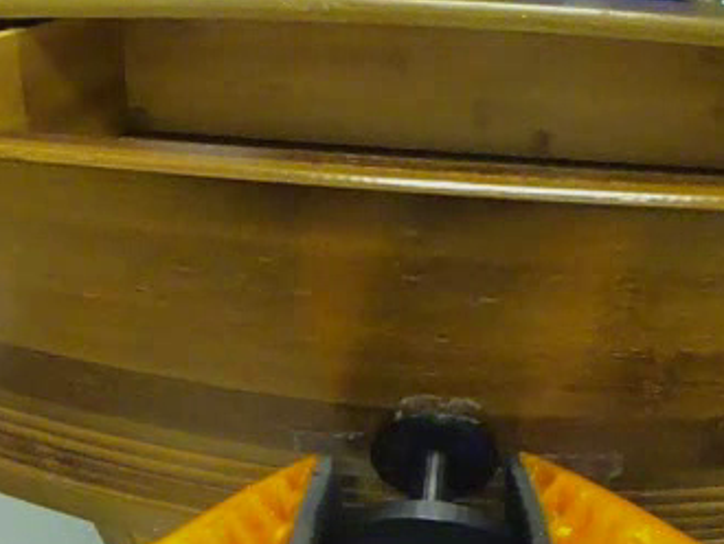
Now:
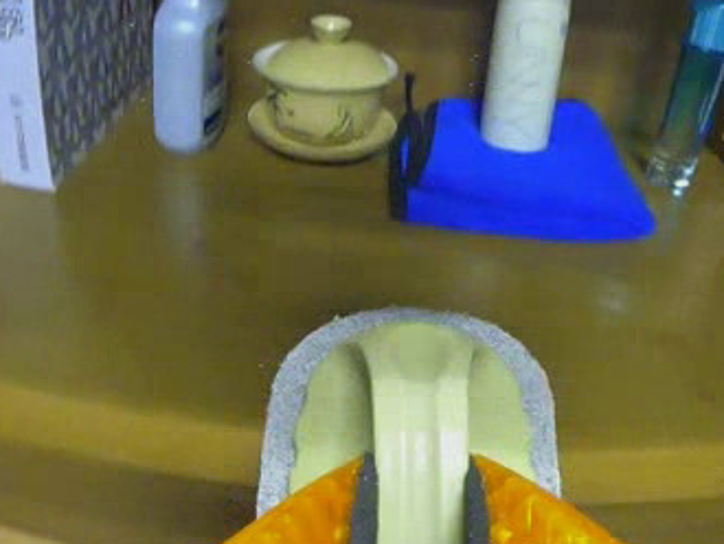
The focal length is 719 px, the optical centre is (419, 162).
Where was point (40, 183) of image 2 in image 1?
out of view
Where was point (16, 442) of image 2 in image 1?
[244, 1]
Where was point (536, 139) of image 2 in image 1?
out of view
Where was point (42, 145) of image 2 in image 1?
out of view
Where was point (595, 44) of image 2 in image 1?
out of view
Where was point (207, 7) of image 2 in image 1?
out of view
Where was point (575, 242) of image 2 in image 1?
out of view
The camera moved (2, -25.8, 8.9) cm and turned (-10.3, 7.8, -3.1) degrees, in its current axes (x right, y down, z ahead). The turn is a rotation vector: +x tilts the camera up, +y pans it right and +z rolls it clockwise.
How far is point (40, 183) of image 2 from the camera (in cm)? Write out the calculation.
Same point in image 1: out of view, so can't triangulate
Depth: about 34.2 cm
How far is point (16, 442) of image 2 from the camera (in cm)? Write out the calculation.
Same point in image 1: (244, 1)
Lens distortion: too large to triangulate
Depth: about 20.0 cm
